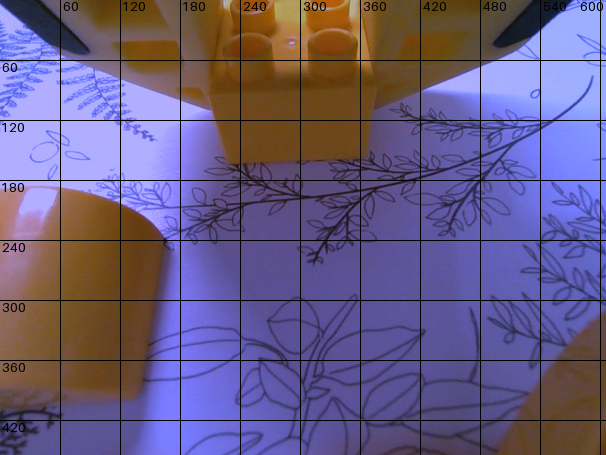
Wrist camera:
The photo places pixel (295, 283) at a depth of seven centimetres.
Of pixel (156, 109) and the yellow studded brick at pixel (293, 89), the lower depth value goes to the yellow studded brick at pixel (293, 89).
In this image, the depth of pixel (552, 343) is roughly six centimetres.
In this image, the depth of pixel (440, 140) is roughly nine centimetres.
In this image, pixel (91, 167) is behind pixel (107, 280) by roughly three centimetres.
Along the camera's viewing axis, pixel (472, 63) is seven centimetres out.
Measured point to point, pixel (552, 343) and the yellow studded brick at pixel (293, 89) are six centimetres apart.
